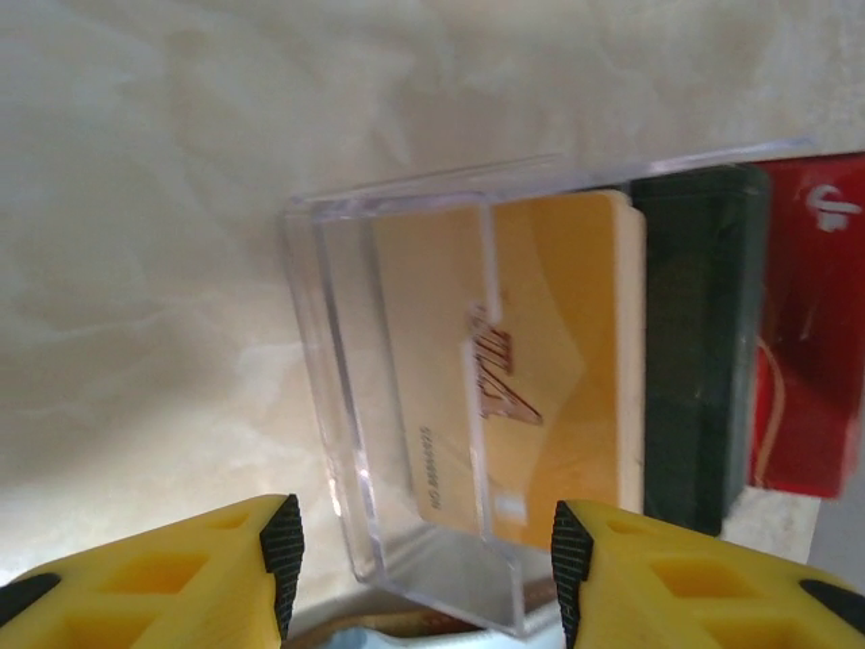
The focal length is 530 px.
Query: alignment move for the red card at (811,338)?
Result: Right by 0.096 metres, up by 0.012 metres
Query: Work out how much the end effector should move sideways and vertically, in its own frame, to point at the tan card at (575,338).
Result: Right by 0.030 metres, up by 0.023 metres
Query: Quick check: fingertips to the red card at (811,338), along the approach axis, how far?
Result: 0.049 metres
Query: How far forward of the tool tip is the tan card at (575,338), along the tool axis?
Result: 0.027 metres
